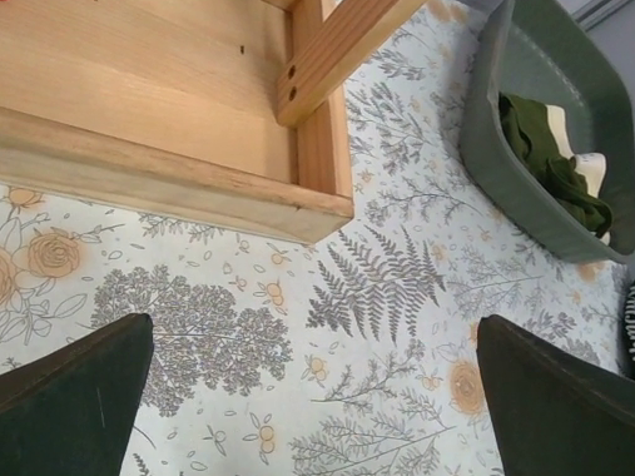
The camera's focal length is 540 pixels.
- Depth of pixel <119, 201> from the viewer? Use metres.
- about 0.327 metres
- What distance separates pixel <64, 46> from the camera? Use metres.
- about 0.348 metres
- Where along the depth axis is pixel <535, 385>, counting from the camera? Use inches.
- about 4.2 inches
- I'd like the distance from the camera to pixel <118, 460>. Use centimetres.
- about 12.6 centimetres
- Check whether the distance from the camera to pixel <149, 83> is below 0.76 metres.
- yes
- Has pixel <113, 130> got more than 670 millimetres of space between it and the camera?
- no
